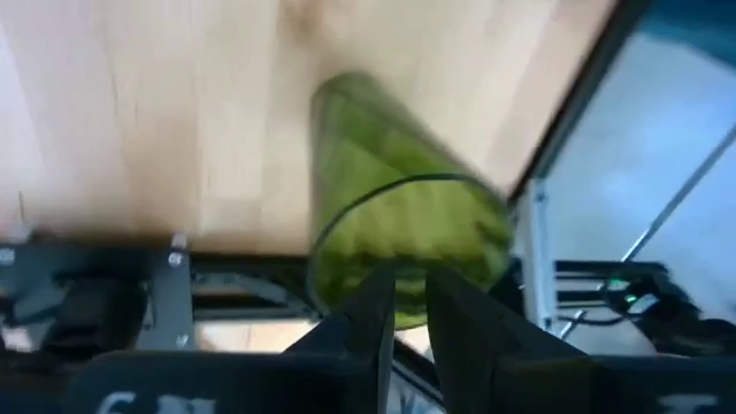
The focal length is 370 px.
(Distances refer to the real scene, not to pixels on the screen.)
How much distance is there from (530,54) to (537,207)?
0.147m

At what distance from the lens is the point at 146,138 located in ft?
0.833

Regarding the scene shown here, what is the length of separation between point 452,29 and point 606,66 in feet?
0.470

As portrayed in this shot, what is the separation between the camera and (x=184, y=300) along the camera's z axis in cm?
31.6

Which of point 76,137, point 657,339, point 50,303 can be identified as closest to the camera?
point 76,137

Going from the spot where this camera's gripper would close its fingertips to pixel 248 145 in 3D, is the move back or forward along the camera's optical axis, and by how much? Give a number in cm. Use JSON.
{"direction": "forward", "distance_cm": 16.6}

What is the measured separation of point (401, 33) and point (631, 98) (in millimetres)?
296

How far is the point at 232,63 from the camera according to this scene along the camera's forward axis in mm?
240

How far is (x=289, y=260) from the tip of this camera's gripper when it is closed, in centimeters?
24.9

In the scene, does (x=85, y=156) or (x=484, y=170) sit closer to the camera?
(x=85, y=156)

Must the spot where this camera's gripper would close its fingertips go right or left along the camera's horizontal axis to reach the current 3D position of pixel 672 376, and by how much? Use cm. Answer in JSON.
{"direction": "right", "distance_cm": 1.9}

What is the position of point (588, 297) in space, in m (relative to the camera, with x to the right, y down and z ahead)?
(0.285, 0.113, 0.485)

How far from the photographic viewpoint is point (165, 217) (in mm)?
294

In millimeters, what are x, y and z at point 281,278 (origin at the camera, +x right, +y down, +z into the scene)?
(-79, 59, 327)

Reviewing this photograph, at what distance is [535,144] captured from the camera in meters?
0.343

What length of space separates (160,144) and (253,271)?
12.7 cm

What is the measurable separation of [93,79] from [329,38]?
14.7cm

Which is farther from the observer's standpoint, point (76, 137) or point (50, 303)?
point (50, 303)

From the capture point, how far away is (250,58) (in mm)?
240

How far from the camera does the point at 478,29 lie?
0.265 metres

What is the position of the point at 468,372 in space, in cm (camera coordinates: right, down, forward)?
(1.8, 3.0, 6.9)

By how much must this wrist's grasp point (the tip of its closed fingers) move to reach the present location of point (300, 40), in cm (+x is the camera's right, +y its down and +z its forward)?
(-5.6, -13.0, 13.1)

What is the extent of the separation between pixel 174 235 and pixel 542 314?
0.337m

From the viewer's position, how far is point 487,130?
320 mm

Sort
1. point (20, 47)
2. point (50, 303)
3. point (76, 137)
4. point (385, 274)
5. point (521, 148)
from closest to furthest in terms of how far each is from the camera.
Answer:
point (385, 274)
point (20, 47)
point (76, 137)
point (50, 303)
point (521, 148)

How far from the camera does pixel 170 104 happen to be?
24.5 centimetres

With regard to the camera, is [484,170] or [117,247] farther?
[484,170]
